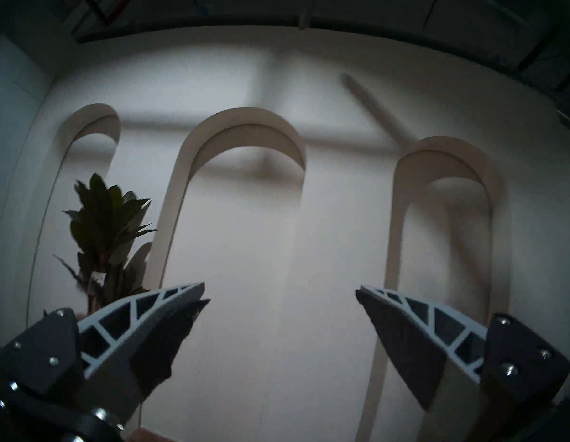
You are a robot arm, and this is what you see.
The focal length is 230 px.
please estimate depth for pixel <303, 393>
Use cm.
108.9cm
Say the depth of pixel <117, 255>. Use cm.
123.6cm
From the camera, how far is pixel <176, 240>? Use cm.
148.0cm
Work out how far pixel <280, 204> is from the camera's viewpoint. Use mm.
1491mm
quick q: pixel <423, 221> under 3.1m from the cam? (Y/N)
Y
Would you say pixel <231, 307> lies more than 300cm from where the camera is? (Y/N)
N
